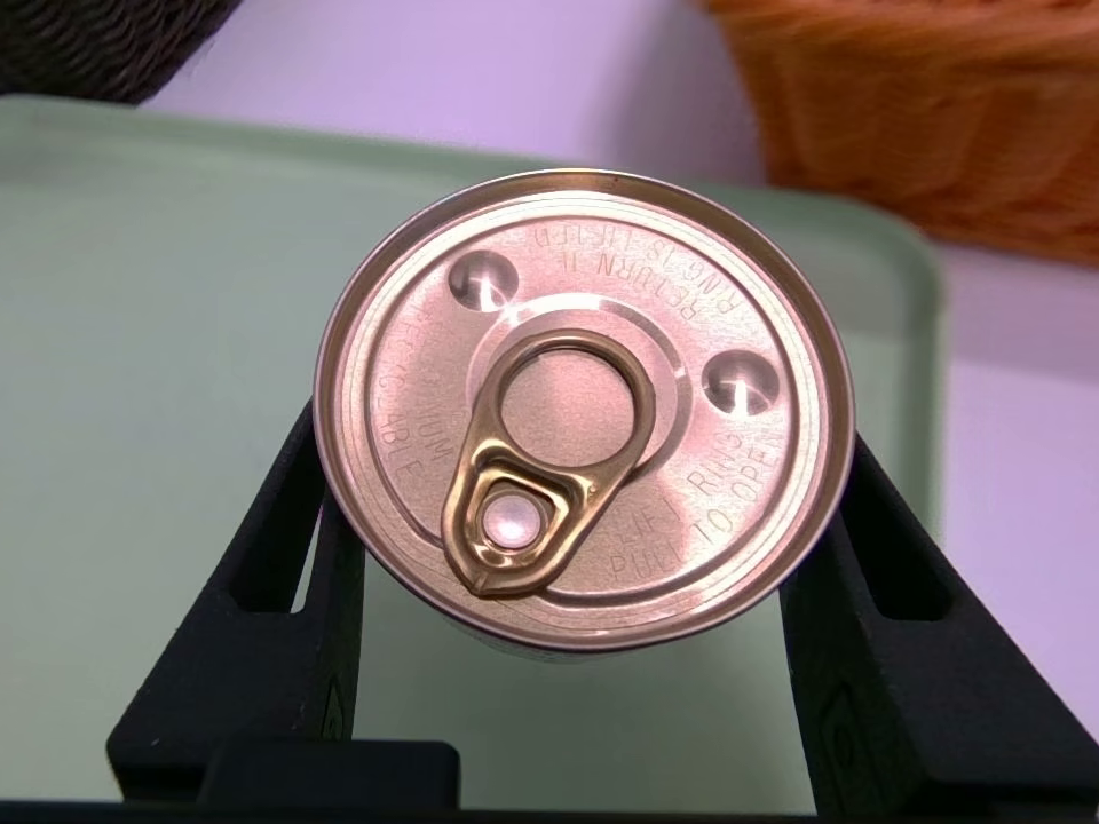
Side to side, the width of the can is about 68 mm.
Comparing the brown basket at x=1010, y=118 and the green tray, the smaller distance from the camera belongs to the brown basket.
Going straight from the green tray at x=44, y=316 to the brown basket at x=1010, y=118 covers 285 mm.
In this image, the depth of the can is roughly 94 mm.
